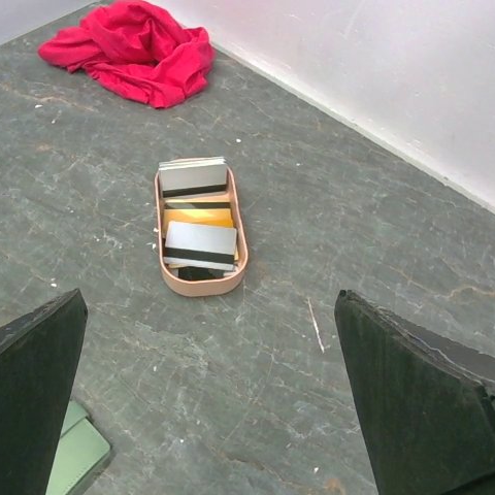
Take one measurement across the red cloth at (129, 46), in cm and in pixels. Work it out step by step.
Actual size ≈ 21.9 cm
Edges: (80, 24), (205, 80)
Size in the image = √((205 − 80)² + (80 − 24)²) = 137 px
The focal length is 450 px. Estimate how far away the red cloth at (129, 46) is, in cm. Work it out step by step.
Distance = focal length × actual size / size in the image = 450 × 21.9 / 137 = 71.9 cm
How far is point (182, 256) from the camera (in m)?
0.54
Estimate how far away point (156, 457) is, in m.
0.43
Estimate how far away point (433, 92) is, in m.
0.60
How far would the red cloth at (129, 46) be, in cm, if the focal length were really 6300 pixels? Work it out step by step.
Distance = focal length × actual size / size in the image = 6300 × 21.9 / 137 = 1007.1 cm
